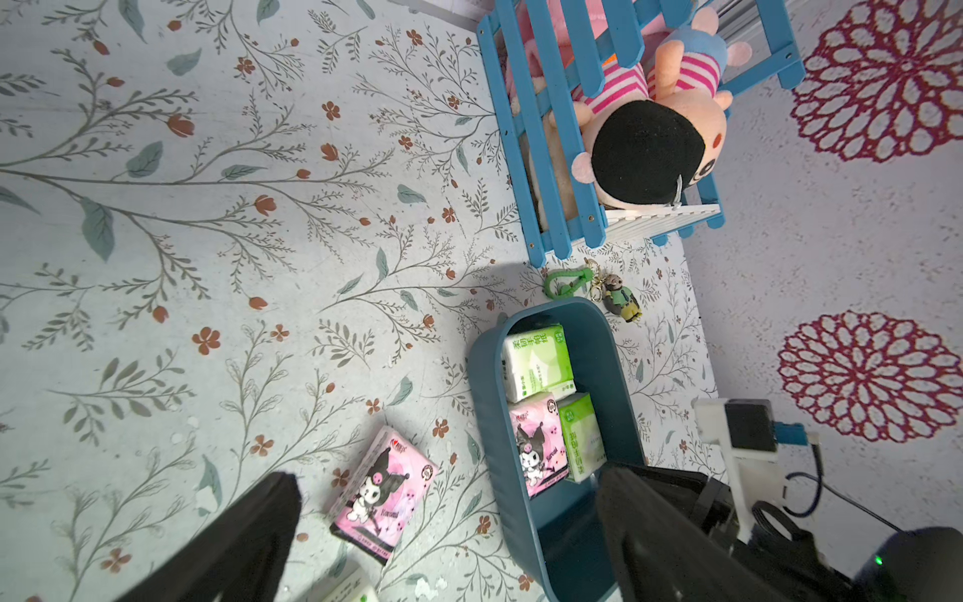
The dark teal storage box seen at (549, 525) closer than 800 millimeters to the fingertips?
yes
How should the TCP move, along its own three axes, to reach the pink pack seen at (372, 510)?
left: 62 millimeters, down: 154 millimeters, forward: 92 millimeters
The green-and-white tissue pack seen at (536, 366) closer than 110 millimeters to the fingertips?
no
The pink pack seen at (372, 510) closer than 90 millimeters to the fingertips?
no
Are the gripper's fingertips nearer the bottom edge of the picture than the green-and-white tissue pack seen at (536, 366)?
yes
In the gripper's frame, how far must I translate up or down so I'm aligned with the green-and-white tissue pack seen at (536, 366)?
down: 104 millimeters
